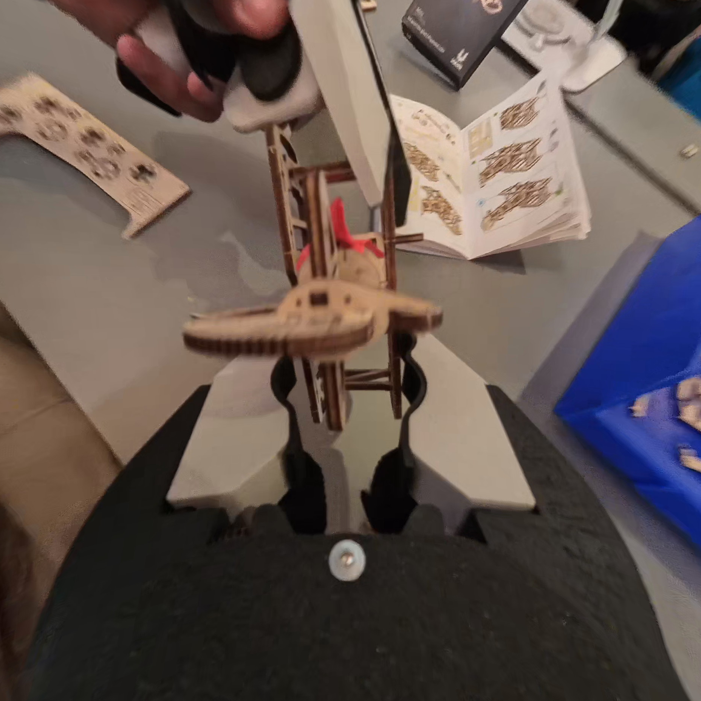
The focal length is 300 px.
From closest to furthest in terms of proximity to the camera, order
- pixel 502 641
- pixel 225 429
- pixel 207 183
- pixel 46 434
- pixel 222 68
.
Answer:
pixel 502 641, pixel 225 429, pixel 222 68, pixel 46 434, pixel 207 183

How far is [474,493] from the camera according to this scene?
63 millimetres

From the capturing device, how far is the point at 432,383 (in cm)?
9.3

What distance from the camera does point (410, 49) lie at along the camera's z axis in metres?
0.360

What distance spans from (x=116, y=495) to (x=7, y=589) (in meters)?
0.215

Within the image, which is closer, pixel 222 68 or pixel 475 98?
pixel 222 68

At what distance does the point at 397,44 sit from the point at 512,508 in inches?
19.40

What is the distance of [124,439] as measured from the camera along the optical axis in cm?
19.1

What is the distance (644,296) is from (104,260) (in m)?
0.435

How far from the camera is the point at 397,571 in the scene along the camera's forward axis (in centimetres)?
4.8

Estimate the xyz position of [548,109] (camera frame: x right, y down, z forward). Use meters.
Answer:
(0.168, -0.204, 0.257)

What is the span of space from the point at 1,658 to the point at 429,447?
0.267 m

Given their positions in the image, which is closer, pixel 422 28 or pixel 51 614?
pixel 51 614

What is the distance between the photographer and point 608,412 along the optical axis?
19.0 centimetres

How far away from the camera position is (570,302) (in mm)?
280

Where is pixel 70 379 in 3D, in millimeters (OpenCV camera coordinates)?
(-179, 19, 196)

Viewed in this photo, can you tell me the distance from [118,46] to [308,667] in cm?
22.1

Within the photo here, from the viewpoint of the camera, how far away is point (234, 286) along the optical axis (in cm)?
23.3

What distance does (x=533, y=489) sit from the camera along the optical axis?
0.064 metres

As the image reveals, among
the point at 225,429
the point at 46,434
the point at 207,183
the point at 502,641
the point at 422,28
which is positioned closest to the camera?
the point at 502,641

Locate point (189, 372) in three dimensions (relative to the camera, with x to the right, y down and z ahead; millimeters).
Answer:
(-110, 16, 209)

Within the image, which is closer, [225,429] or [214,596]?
[214,596]

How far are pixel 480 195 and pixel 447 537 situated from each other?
0.311m
